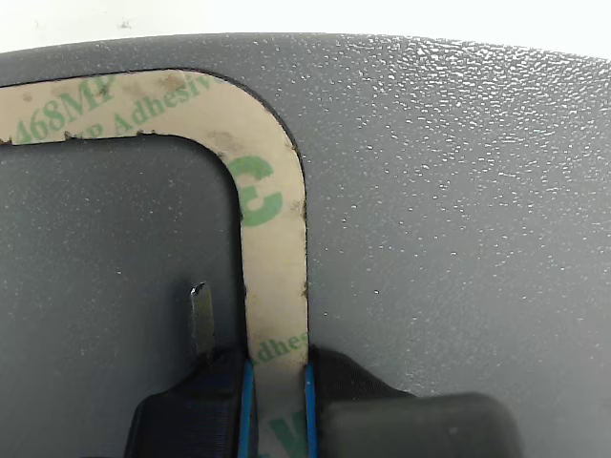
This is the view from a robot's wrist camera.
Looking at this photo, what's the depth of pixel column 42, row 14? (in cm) 10
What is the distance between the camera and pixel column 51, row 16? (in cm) 10
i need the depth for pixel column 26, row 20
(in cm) 10
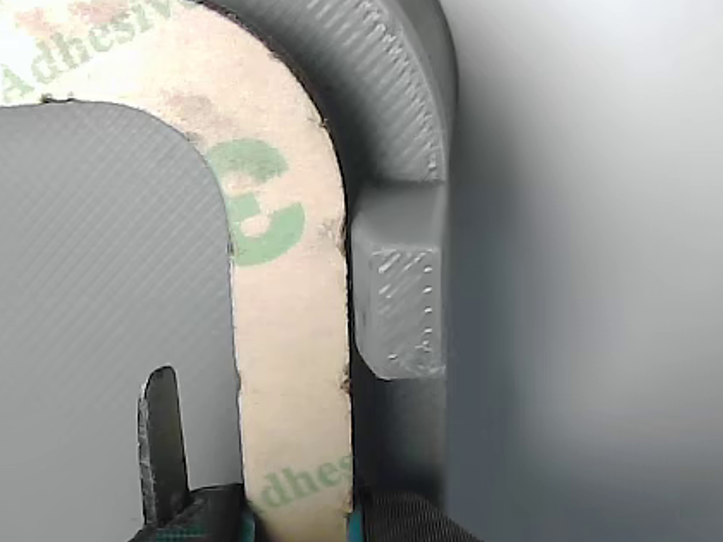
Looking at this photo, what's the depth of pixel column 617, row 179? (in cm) 17
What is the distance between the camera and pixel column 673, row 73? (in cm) 16
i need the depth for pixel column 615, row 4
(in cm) 16
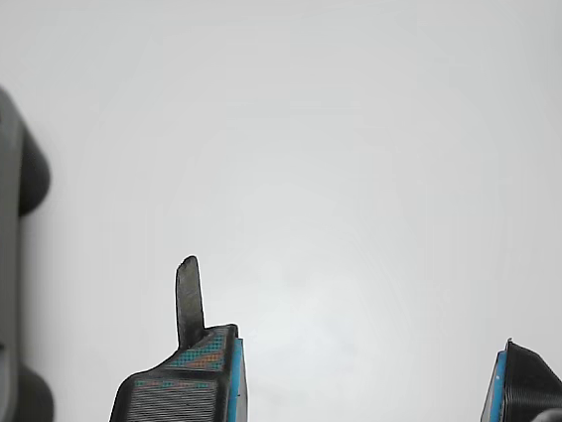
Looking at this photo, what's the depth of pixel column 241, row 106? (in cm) 34
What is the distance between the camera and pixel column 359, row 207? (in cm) 31
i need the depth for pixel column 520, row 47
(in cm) 35
